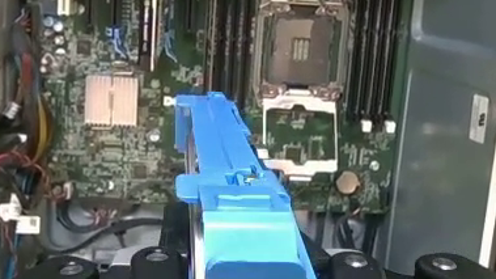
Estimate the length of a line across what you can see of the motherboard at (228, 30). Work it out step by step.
True size ≈ 31.3 cm
Opposite edges: (37, 30), (405, 30)
Size in pixels = 405 - 37 = 368 px
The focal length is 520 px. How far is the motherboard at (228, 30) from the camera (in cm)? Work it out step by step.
Distance from the camera = focal length · true size / size in pixels = 520 · 31.3 / 368 = 44.2 cm
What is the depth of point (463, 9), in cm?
36.4
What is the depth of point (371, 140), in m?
0.456
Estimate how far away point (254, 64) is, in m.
0.445
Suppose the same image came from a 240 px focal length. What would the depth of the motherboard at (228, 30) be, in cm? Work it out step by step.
Distance from the camera = focal length · true size / size in pixels = 240 · 31.3 / 368 = 20.4 cm
